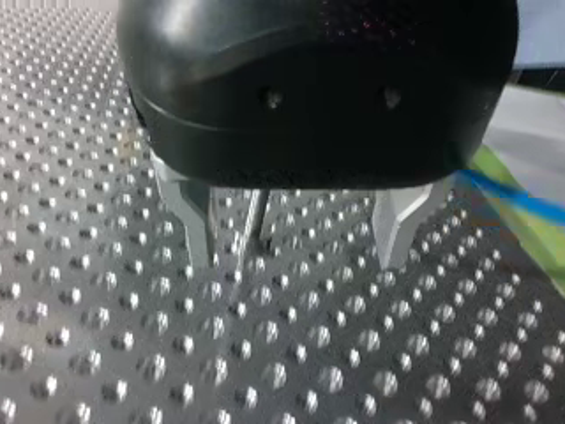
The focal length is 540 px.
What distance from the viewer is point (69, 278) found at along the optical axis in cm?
19.5

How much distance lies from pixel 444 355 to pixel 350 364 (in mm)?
41

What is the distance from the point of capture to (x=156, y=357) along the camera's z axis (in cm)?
17.1

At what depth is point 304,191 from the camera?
0.977ft

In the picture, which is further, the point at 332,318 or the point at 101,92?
the point at 101,92

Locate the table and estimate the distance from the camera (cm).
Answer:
(57, 338), 16.9 cm

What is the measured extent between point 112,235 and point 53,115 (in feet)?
0.416

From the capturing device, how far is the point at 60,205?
9.18 inches

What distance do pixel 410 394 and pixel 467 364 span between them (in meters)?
0.033

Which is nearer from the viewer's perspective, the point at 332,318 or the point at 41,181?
the point at 332,318

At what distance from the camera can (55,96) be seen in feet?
1.102

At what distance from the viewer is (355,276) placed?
238mm

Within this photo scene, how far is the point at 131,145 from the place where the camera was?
30.1 cm

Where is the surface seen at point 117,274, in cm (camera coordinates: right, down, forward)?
(-6.3, 2.4, 20.3)

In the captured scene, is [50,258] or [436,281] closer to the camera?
[50,258]

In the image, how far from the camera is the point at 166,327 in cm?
18.4

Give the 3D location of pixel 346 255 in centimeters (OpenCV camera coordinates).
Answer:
(3.0, 2.0, 25.1)

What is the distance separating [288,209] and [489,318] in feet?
0.351
